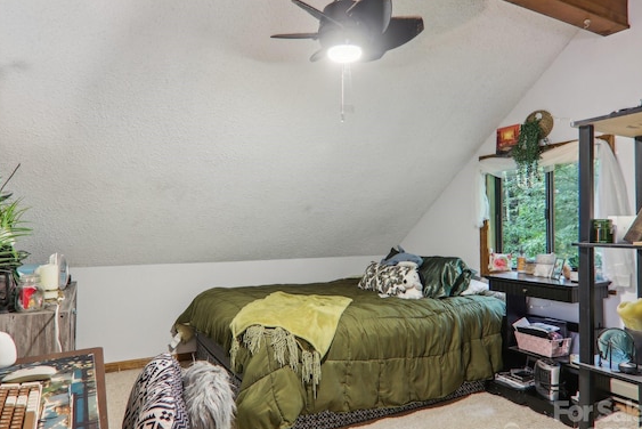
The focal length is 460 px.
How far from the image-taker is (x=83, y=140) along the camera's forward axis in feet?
10.1

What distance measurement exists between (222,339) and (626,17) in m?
3.60

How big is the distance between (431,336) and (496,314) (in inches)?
27.9

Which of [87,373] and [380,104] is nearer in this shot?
[87,373]

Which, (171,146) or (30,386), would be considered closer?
(30,386)

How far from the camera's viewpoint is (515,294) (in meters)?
3.48

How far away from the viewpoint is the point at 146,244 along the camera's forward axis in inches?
161

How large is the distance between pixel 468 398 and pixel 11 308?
296cm

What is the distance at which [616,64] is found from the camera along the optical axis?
345 cm

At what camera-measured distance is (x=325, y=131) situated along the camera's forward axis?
3.69 metres

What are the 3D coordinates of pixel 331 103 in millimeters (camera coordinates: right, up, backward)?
(74, 830, -3491)

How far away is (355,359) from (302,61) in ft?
6.49

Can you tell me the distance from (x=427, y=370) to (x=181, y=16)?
8.85ft

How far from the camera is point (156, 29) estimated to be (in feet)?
8.60

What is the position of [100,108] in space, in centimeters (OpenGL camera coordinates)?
(-140, 67, -292)

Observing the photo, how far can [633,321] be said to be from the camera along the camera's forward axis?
5.75 feet

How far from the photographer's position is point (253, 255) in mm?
4723

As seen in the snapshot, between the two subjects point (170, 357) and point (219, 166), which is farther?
point (219, 166)

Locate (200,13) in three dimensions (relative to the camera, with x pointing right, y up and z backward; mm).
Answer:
(-683, 1133, -2618)

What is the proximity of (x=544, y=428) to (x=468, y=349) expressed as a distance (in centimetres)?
67

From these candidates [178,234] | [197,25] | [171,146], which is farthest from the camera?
[178,234]

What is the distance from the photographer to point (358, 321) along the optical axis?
306cm

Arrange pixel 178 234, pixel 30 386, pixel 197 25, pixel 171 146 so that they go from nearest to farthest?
pixel 30 386 < pixel 197 25 < pixel 171 146 < pixel 178 234
